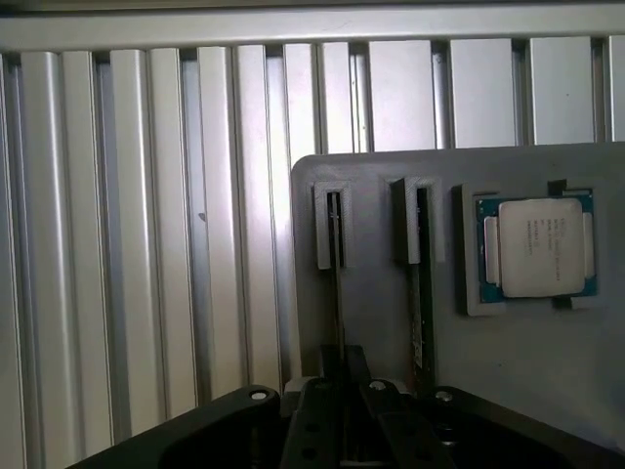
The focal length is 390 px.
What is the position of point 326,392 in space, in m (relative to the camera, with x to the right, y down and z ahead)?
(0.004, 0.042, 0.106)

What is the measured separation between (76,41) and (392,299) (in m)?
0.189

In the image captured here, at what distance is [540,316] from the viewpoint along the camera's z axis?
7.01 inches

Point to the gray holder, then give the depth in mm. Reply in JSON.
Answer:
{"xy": [371, 313], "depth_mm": 175}

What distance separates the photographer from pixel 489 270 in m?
0.164

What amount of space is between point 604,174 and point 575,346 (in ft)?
0.269

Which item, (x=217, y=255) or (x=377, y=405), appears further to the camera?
(x=217, y=255)

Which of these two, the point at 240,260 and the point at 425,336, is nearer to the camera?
the point at 425,336

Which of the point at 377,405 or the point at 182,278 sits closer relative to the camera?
the point at 377,405

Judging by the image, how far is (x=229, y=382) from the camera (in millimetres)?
181

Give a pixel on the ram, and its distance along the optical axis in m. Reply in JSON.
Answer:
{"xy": [336, 282], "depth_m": 0.164}

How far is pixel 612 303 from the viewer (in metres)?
0.179

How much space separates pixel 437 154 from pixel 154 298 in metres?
0.148

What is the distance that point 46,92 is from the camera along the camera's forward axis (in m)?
0.176

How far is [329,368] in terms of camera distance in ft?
0.425

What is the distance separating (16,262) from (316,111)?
0.157 metres

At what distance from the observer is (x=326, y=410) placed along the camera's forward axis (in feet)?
0.309

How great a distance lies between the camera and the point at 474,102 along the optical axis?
0.184 metres

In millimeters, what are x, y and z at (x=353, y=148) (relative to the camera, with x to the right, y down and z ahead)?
(20, -43, 183)
